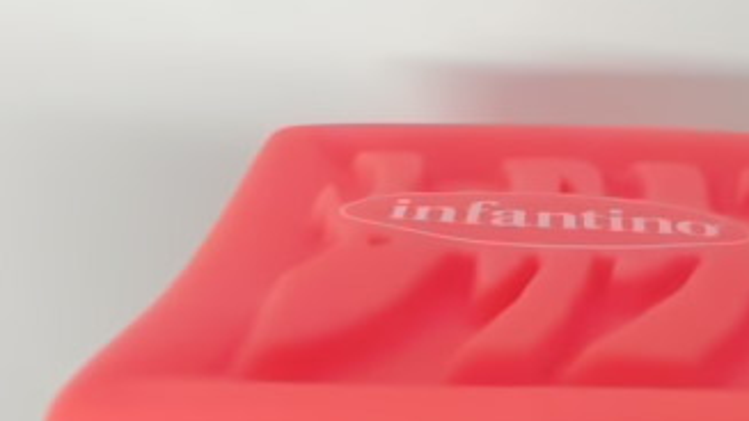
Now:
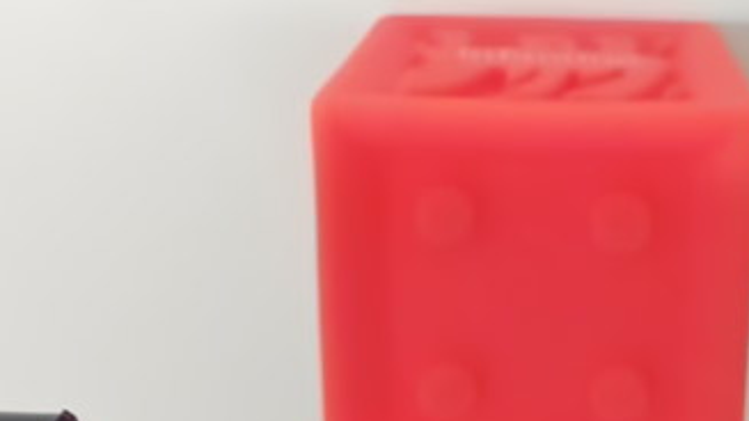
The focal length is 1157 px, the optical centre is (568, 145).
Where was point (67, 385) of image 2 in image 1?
out of view
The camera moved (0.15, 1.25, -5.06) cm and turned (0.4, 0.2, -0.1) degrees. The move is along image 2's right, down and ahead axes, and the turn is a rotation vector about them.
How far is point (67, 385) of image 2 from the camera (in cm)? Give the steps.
Match in image 1: out of view, so can't triangulate
Estimated depth ≈ 20.2 cm
